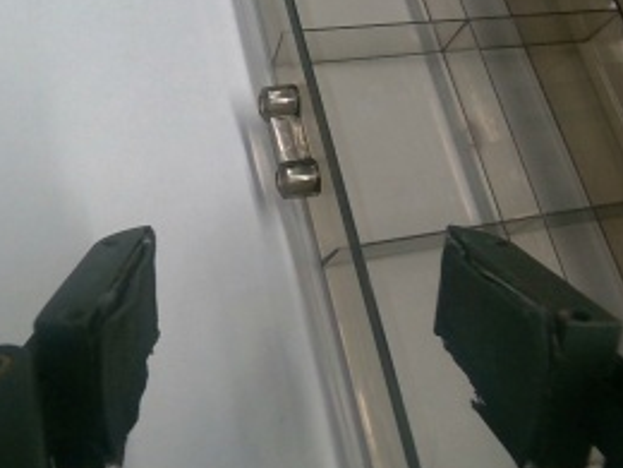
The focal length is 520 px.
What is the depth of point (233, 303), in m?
0.15
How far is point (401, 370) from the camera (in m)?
0.16
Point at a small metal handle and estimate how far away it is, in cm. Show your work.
Pixel: (298, 174)
Opposite edges: (277, 87), (301, 195)
Size in the image = √((301 − 277)² + (195 − 87)²) = 111 px
Actual size ≈ 3.3 cm
Depth = focal length × actual size ÷ size in the image = 520 × 3.3 ÷ 111 = 15.5 cm
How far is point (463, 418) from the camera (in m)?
0.16
